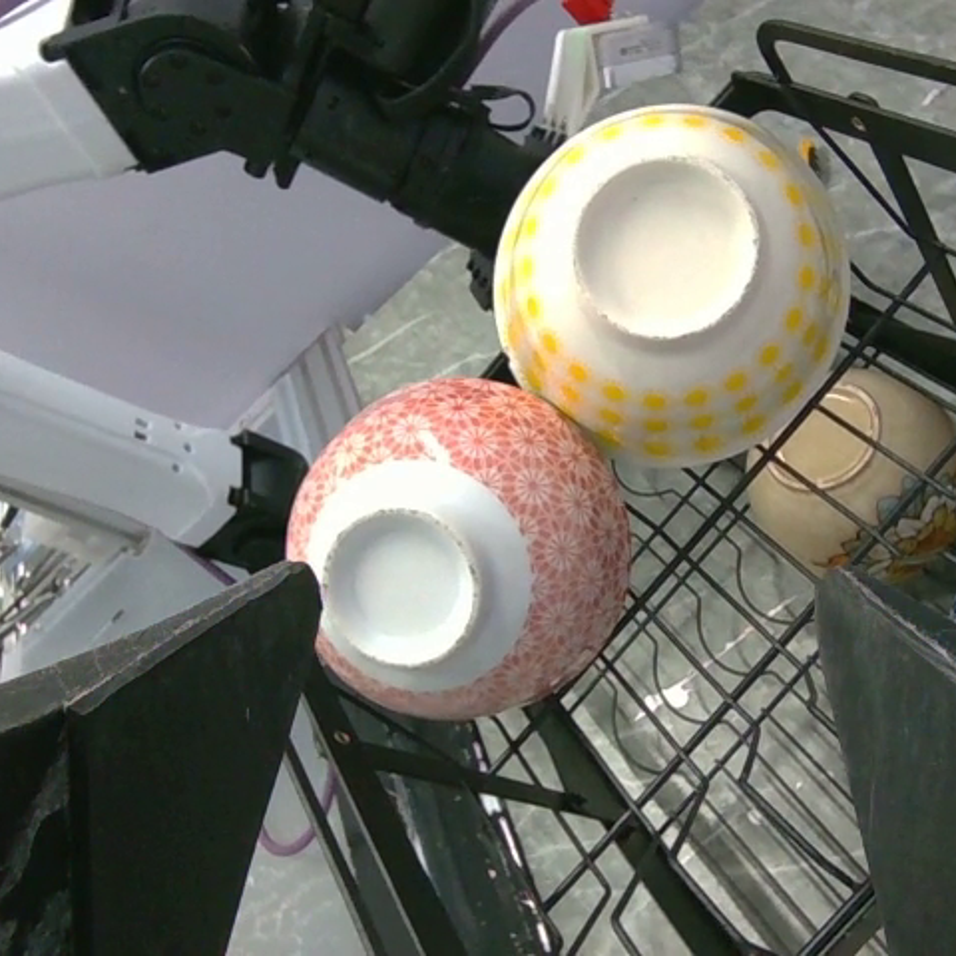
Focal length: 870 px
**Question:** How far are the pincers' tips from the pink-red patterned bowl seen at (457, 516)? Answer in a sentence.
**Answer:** Distance is 10.0 centimeters.

